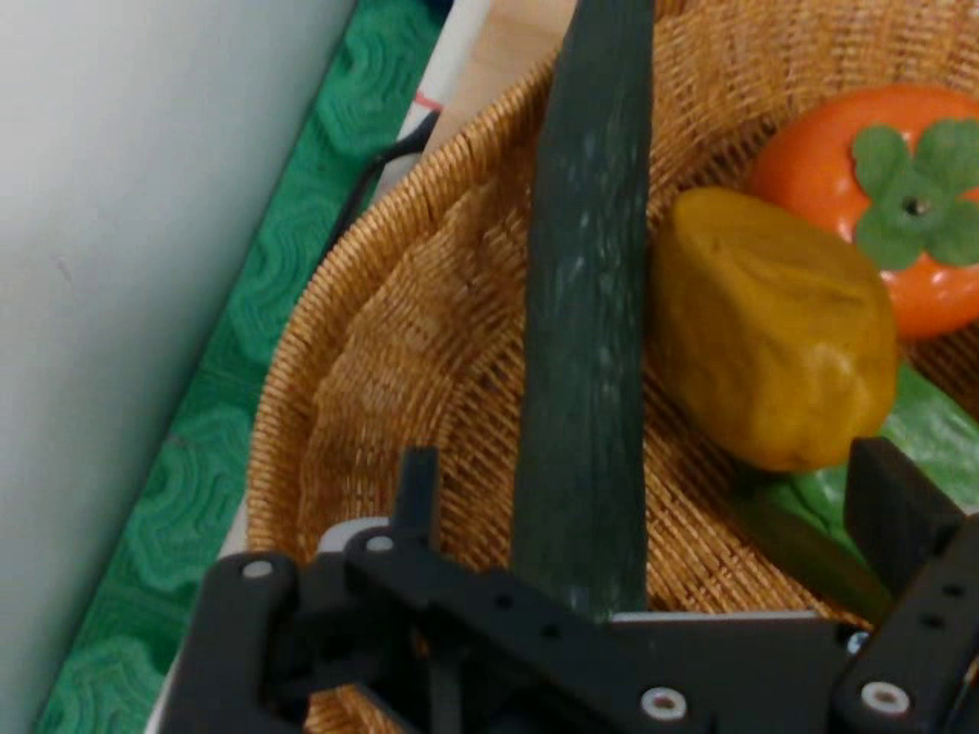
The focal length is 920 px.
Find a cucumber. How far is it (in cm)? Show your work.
Location: (578, 488)
Edges: (526, 309), (642, 310)
Size in pixels = sqrt((642 - 526)^2 + (310 - 309)^2) = 116 px
Real size: about 3.4 cm
Distance = focal length * real size / size in pixels = 920 * 3.4 / 116 = 27.0 cm
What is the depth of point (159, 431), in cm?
60.8
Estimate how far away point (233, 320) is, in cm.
60.8
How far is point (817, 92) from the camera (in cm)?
35.7
